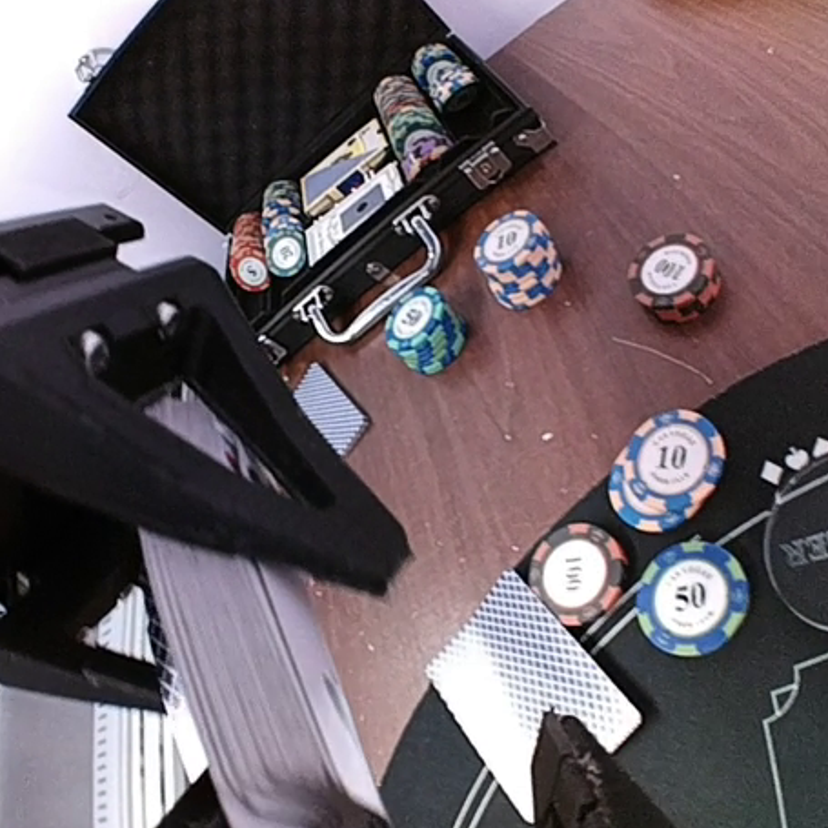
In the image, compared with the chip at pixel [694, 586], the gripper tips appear lower.
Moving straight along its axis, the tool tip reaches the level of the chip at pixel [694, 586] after 8.8 centimetres.
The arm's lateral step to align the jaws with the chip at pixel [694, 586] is 9.7 centimetres to the right.
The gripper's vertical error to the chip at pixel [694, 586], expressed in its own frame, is 4.2 centimetres down.
